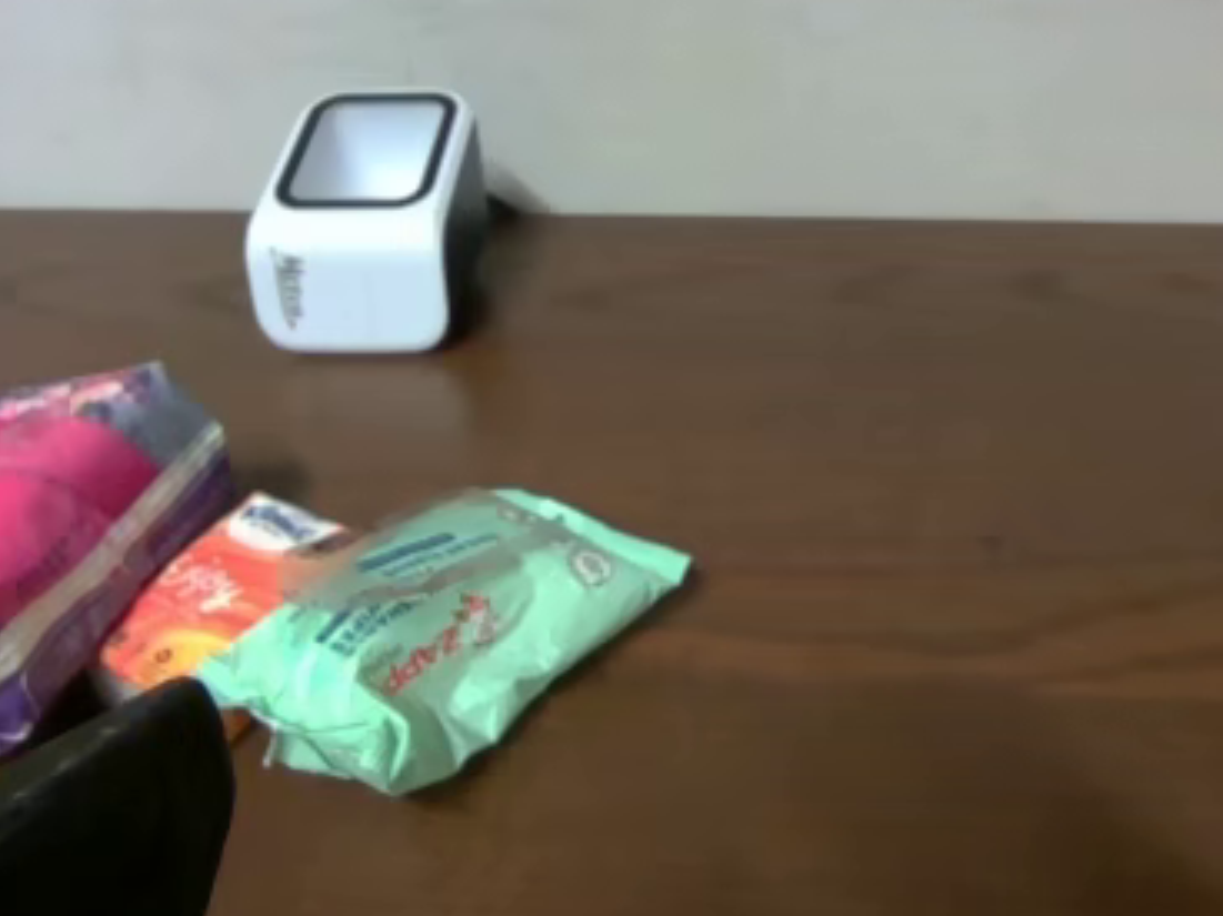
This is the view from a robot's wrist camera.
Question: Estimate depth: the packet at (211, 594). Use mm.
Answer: 315

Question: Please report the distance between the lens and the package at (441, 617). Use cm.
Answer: 30

